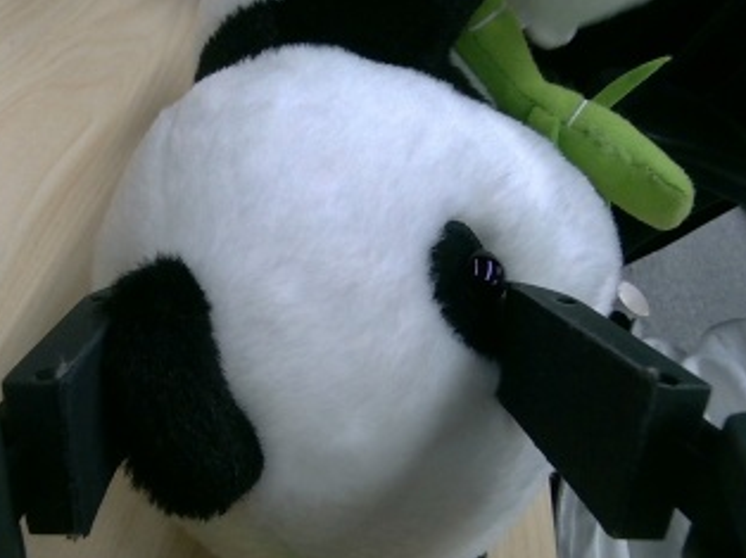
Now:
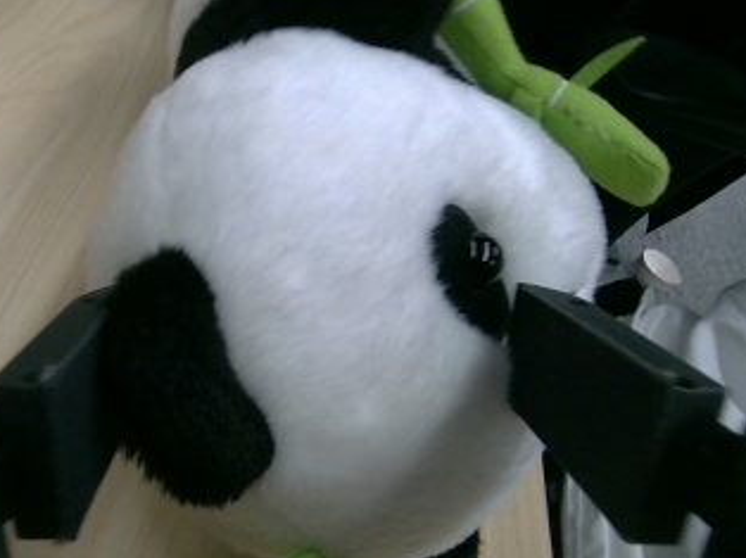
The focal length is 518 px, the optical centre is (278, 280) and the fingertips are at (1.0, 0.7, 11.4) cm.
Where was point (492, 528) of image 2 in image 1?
[501, 556]
